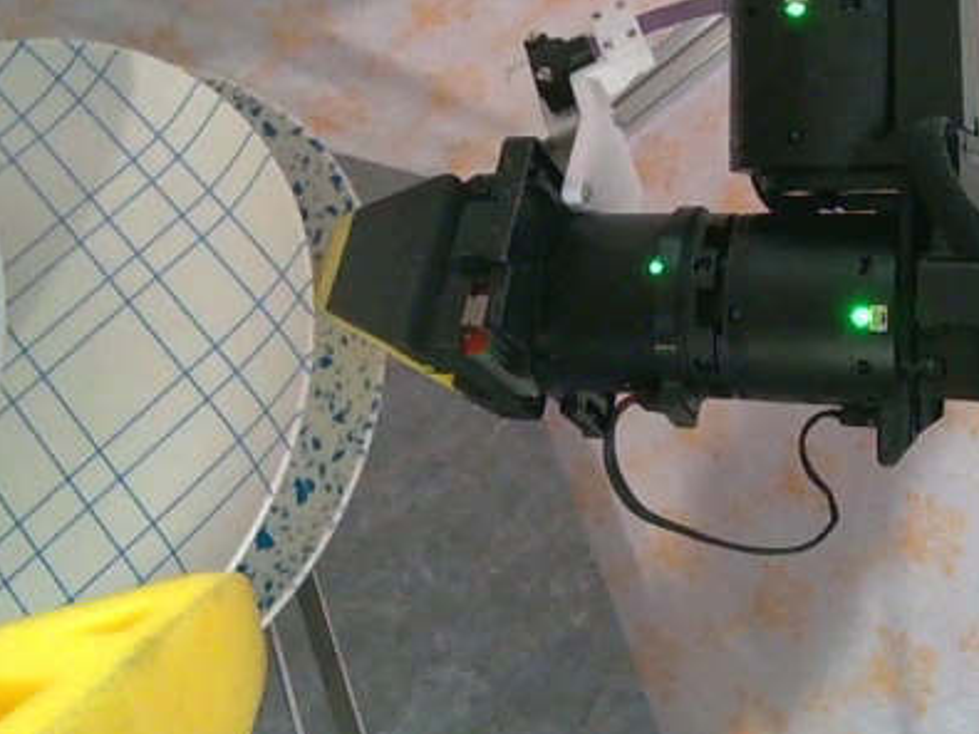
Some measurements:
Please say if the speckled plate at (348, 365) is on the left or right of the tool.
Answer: left
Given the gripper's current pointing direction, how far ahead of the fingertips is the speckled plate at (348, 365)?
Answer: 19.9 cm
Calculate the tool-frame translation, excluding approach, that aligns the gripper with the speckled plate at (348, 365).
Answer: left: 9.8 cm / down: 9.7 cm
